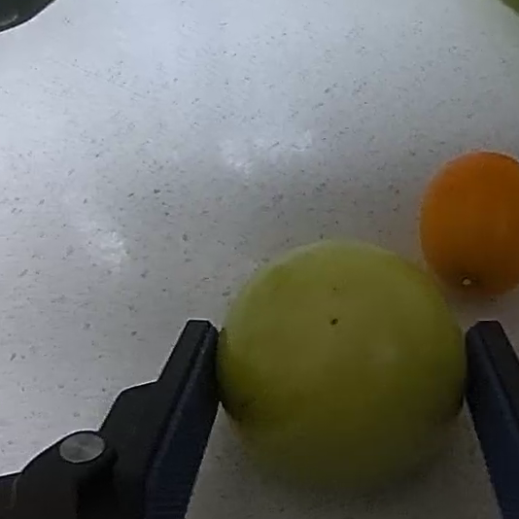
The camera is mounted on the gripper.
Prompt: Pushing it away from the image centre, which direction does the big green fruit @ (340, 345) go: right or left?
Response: Right.

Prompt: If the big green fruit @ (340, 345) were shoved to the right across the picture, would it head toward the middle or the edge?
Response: The edge.

